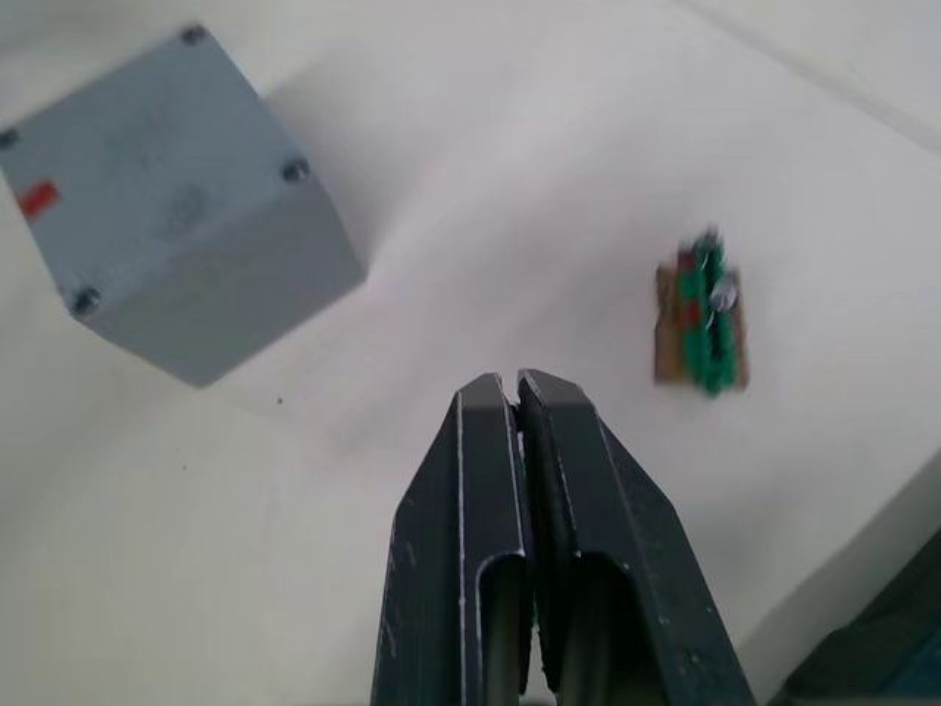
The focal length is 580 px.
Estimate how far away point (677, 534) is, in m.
0.064
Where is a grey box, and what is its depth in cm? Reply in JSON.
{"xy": [184, 221], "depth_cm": 14.3}
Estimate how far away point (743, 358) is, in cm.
16.8
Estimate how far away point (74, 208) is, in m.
0.147
